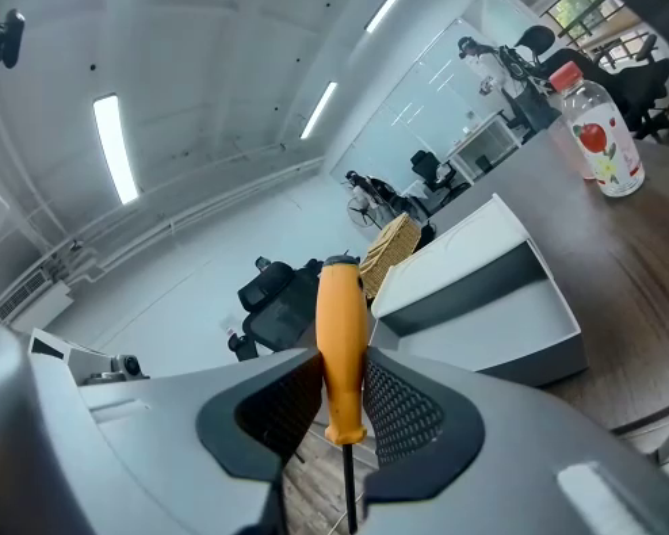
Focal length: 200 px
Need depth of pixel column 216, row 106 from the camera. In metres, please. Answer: 2.30
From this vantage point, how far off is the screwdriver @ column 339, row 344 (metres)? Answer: 0.10
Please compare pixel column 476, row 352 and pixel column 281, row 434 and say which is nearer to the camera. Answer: pixel column 281, row 434
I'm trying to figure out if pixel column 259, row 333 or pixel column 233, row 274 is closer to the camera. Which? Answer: pixel column 259, row 333
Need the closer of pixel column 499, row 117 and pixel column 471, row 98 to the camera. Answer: pixel column 499, row 117
